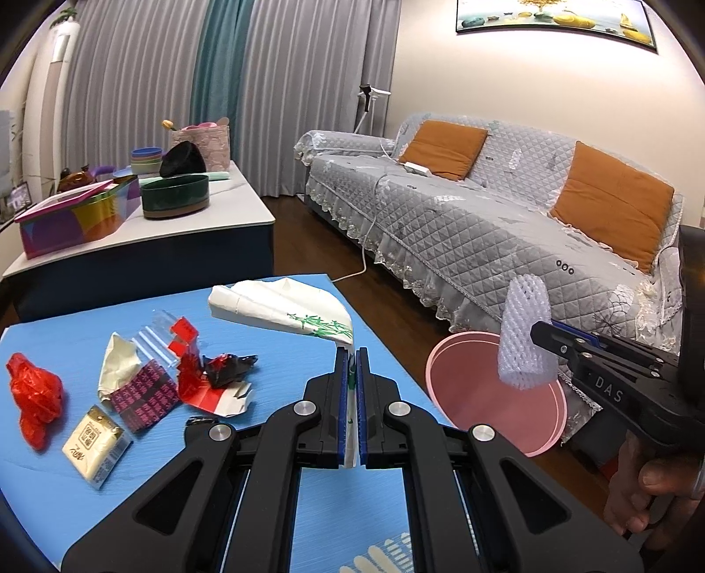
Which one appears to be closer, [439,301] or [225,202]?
[225,202]

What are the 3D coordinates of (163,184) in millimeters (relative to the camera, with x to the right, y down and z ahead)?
(-385, -209, 423)

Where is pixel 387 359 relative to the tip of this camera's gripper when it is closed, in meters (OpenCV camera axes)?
(0.043, 0.054, 0.195)

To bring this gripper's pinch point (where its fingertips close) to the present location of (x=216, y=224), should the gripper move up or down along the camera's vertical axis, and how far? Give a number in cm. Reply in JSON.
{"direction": "up", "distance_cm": 13.4}

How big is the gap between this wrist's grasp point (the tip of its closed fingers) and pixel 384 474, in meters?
0.15

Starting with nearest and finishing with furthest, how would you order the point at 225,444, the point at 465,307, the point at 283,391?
the point at 225,444 < the point at 283,391 < the point at 465,307

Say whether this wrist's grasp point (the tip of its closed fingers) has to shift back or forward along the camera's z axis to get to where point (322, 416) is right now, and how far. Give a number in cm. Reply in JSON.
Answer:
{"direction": "back", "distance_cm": 5.2}

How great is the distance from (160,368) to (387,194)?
3.054 feet

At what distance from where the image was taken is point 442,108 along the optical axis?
1.56 meters

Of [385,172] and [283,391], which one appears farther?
[385,172]

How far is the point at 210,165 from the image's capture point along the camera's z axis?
75.3 centimetres

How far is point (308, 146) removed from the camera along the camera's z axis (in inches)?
63.38

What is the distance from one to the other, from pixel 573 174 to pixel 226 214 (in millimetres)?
1229

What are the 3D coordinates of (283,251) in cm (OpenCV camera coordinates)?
(-34.1, -17.2, 128.9)

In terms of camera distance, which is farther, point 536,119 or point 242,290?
point 536,119

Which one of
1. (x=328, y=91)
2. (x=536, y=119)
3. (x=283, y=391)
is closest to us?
(x=283, y=391)

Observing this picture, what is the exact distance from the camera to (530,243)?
1.747ft

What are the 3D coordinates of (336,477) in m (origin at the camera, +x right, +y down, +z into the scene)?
(-0.014, 0.162, 0.190)

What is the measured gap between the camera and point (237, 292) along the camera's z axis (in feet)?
0.39

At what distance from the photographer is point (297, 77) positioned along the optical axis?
66.13 inches

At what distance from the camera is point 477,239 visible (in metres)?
0.66

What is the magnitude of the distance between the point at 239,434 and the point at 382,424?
0.05 m

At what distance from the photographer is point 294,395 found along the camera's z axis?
261 mm

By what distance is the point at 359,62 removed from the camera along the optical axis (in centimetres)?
179.6

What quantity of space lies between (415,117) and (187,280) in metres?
1.92

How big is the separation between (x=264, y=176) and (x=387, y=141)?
1.03 metres

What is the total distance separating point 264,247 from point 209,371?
0.797 ft
